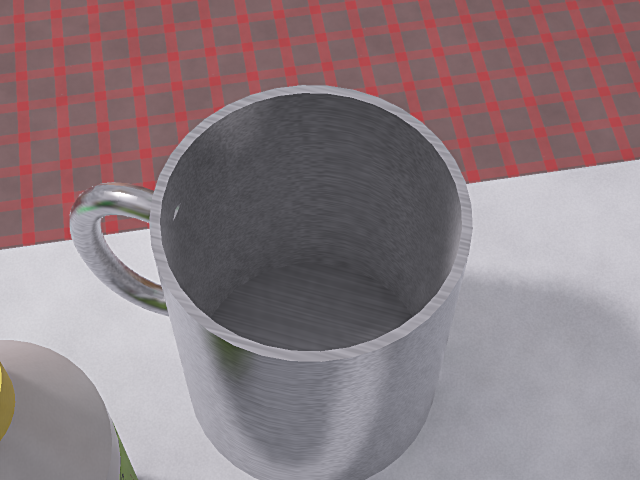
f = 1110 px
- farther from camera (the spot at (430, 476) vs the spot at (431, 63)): The spot at (431, 63).
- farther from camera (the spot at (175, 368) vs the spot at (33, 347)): The spot at (175, 368).
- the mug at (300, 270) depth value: 42.5 centimetres.
